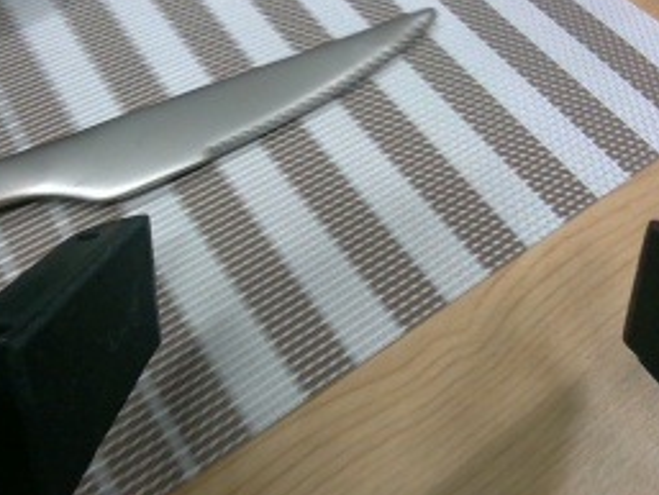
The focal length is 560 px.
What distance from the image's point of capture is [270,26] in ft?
0.484

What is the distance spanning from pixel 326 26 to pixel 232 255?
0.071 meters

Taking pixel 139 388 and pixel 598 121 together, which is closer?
pixel 139 388

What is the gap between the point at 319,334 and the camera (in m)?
0.110

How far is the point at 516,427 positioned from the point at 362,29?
0.103 metres

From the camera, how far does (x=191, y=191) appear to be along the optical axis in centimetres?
12.4

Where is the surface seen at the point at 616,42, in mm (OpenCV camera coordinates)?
(78, -56, 147)

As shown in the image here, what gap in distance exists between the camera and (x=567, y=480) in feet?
0.325

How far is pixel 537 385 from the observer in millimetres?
106

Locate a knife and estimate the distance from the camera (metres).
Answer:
[119,150], 0.122 metres

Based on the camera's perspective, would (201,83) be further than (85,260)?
Yes

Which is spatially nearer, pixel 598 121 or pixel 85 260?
pixel 85 260

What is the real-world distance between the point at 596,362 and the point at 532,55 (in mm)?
82

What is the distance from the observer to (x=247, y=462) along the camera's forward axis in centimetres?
9.9

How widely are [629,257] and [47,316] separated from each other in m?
0.112

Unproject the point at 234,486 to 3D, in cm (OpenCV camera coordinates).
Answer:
(-1.6, 4.1, 9.8)

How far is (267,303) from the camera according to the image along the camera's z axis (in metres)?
0.112

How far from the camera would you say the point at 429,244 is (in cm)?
11.9
